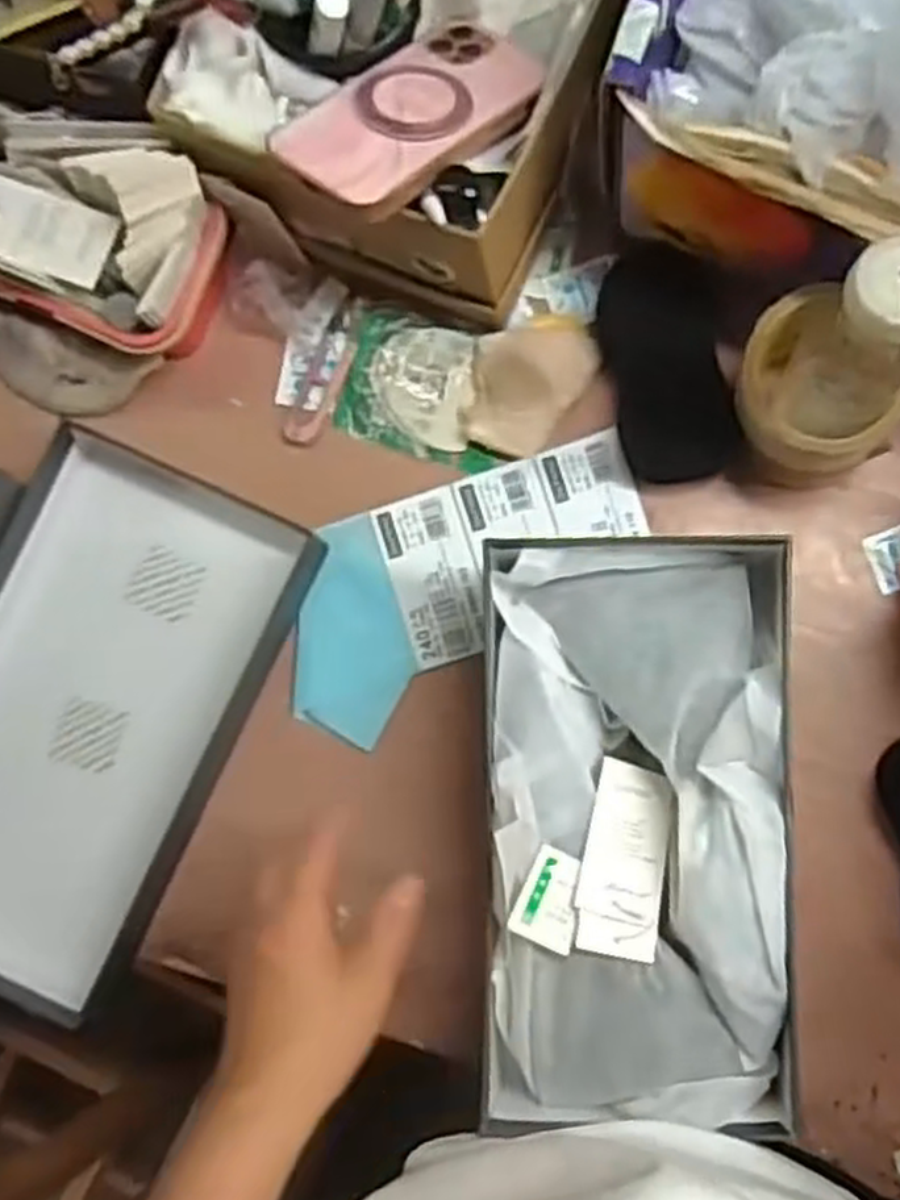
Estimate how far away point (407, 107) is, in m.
0.513
